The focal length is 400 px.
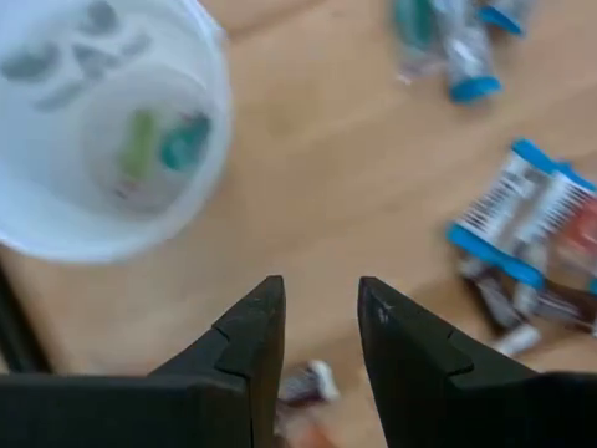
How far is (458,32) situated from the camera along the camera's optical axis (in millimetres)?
283

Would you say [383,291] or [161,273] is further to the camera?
[161,273]

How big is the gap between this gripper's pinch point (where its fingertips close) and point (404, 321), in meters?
0.035

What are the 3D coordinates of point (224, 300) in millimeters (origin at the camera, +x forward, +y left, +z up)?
(318, 59, -61)

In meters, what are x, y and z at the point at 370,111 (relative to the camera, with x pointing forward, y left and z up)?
(0.305, -0.054, 0.085)

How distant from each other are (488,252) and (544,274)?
49mm

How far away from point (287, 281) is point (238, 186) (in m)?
0.084

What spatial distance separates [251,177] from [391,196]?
10.8 cm

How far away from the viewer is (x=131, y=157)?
0.982ft

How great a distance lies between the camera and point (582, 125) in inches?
12.05

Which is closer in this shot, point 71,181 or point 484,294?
point 71,181

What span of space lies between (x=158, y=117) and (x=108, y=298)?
0.489ft

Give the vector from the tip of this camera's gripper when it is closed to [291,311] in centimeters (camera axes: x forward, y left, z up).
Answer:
(20.7, 1.3, -4.9)

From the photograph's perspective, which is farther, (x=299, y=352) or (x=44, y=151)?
(x=299, y=352)

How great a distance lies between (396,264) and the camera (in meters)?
0.315

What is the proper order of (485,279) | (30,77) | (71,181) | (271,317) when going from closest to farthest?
(271,317) → (30,77) → (71,181) → (485,279)

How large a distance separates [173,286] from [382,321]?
264 mm

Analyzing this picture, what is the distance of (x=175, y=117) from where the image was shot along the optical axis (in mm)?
298

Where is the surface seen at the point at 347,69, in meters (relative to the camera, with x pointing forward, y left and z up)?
(0.300, -0.036, 0.115)

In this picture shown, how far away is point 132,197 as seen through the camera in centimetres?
30.4

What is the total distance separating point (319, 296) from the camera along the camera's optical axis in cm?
31.7

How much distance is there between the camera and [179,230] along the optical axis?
1.035ft

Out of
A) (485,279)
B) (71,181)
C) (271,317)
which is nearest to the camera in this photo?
(271,317)

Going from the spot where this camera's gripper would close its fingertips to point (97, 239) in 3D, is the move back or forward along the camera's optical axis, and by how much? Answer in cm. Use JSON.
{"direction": "forward", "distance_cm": 10.1}

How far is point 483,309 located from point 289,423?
17.9cm

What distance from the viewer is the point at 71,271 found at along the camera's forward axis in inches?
12.57

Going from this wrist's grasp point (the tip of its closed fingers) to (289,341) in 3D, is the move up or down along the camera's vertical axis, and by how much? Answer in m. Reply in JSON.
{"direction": "down", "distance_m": 0.073}
